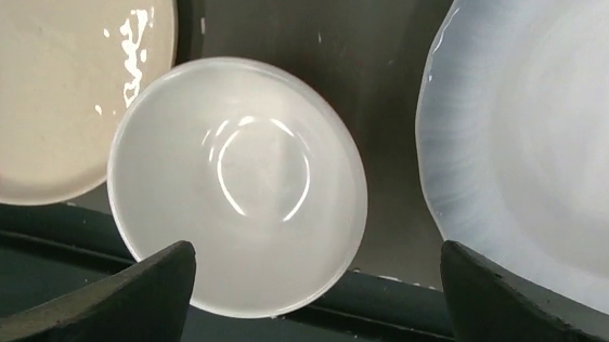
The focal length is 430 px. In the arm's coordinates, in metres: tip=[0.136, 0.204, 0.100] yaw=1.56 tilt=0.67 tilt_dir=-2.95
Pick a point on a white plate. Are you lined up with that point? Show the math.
White plate: at (79, 34)
Where the gripper would land if lowered straight down: (334, 215)
Offset right in the image ~ -0.143 m
Offset up in the image ~ 0.085 m
Image right, in the arm's axes = (cos(yaw), sin(yaw)) = (cos(1.56), sin(1.56)) = (0.011, 1.000)
Image up, in the arm's axes = (-sin(yaw), cos(yaw)) = (-1.000, 0.011)
Move = offset right * image right + offset up * image up = -0.143 * (0.011, 1.000) + 0.085 * (-1.000, 0.011) = (-0.087, -0.142) m
Target = tip + move = (0.136, 0.204) + (-0.087, -0.142) = (0.049, 0.062) m
Distance to move = sqrt((-0.087)**2 + (-0.142)**2) = 0.167 m
Lined up (within 0.02 m)? 0.167 >= 0.02, so no
